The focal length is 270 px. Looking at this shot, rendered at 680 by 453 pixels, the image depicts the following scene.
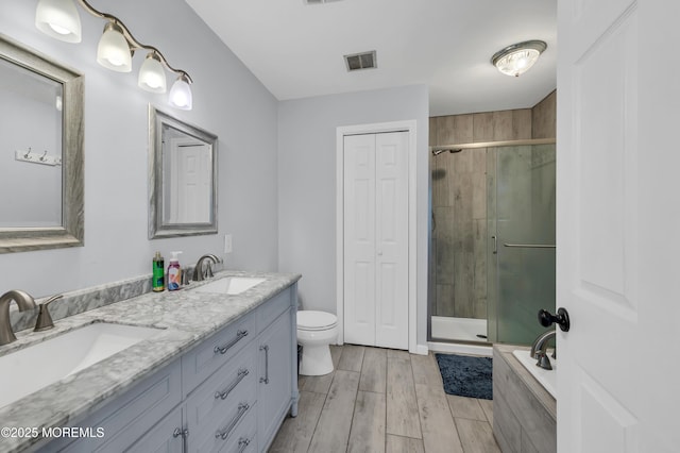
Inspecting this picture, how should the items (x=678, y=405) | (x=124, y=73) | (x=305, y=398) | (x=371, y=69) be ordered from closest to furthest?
(x=678, y=405) < (x=124, y=73) < (x=305, y=398) < (x=371, y=69)

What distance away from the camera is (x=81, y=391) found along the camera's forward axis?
1.78ft

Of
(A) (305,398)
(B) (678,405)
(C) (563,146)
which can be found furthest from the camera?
(A) (305,398)

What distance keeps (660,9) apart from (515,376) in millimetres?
1372

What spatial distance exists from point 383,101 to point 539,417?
2496 millimetres

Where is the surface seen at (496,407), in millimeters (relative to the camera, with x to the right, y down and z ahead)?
(872, 1008, 1500)

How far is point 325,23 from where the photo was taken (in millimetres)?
1757

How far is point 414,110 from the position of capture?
8.26 ft

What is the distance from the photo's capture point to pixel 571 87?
0.79 meters

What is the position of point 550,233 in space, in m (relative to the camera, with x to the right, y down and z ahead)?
(1.91, 0.06, 2.44)

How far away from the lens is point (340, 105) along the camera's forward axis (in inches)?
106

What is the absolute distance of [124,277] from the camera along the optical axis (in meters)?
1.22

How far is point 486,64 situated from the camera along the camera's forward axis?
7.23ft

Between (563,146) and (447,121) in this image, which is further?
(447,121)

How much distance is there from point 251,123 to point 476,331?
311 centimetres

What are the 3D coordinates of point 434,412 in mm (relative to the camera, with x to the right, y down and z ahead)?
(610, 1203, 1750)

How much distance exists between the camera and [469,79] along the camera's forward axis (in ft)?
7.99

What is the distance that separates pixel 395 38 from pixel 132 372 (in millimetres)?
2269

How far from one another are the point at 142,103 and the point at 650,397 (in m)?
1.94

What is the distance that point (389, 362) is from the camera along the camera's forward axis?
93.0 inches

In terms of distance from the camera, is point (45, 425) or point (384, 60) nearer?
point (45, 425)

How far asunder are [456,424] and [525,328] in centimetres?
132

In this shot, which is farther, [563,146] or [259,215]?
[259,215]
